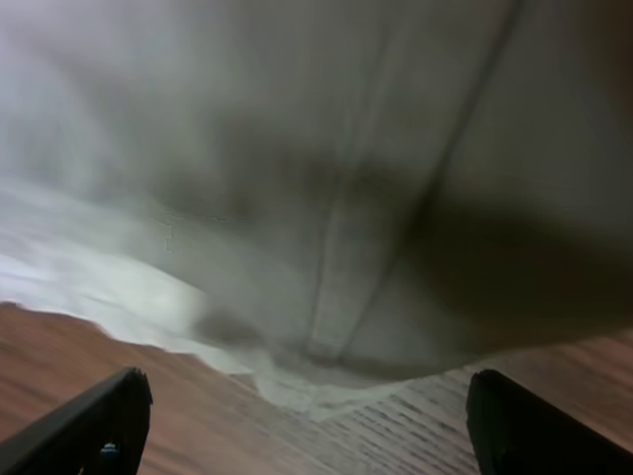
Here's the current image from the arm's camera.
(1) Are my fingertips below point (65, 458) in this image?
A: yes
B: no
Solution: B
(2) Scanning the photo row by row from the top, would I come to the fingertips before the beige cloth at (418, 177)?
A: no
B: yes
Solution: A
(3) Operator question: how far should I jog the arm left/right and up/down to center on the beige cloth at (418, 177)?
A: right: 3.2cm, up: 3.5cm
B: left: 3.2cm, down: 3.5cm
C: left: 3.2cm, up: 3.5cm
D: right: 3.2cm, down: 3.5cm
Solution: A
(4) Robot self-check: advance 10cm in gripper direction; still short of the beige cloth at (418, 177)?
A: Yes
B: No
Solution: B
